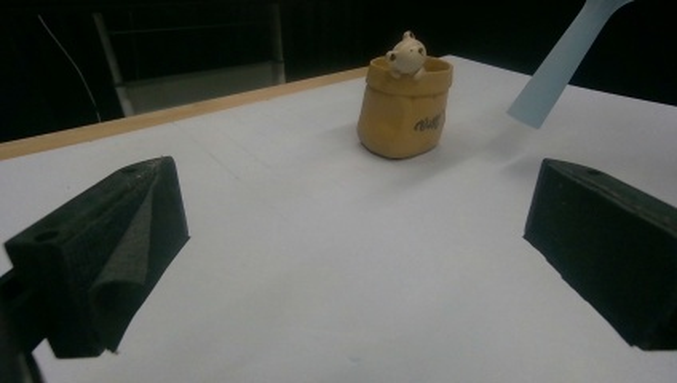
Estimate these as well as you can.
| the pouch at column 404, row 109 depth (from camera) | 29.2 centimeters. |
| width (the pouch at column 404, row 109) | 7.3 centimeters. |
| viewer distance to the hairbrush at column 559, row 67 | 28.2 centimeters. |
